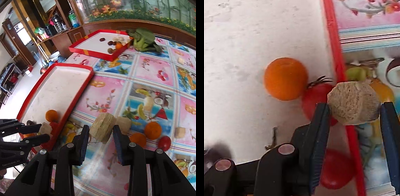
What's the distance to the spot at pixel (220, 128) from the camera position (centimetres)? Just the number.
=> 18.0
Please report the distance between the lens and the tan sugarcane chunk at (353, 102). Answer in centimetres. Just the number.
=> 11.4
Which is further off, the spot at pixel (288, 80) or the spot at pixel (361, 78)?
=> spot at pixel (361, 78)
